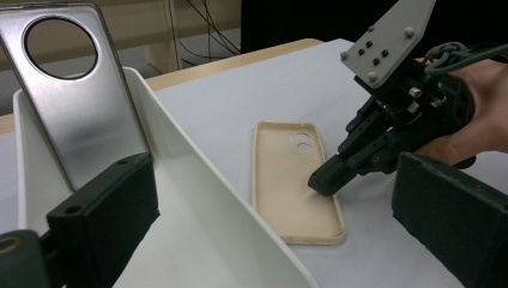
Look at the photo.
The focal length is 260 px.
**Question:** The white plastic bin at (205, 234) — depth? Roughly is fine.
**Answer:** approximately 0.22 m

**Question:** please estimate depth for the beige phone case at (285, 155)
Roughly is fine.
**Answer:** approximately 0.32 m

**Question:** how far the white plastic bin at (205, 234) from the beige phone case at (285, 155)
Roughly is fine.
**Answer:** approximately 0.14 m

